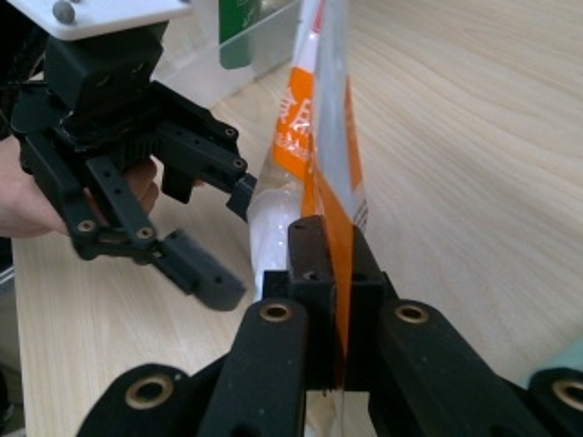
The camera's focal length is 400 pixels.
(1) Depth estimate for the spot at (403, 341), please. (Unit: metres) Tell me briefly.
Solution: Maybe 0.064 m.
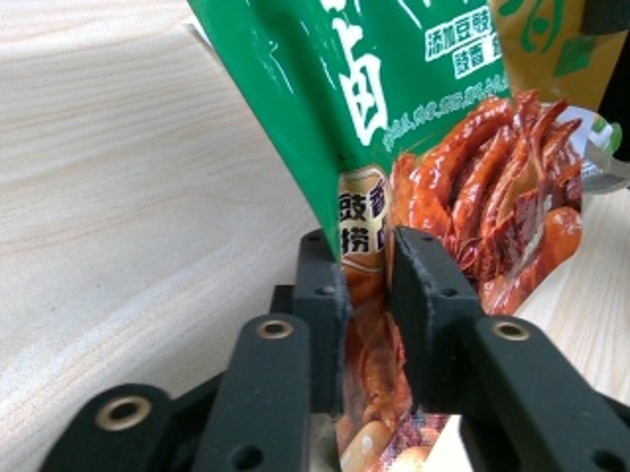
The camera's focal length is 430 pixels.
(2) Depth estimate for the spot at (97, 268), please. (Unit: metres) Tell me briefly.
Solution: Maybe 0.140 m.
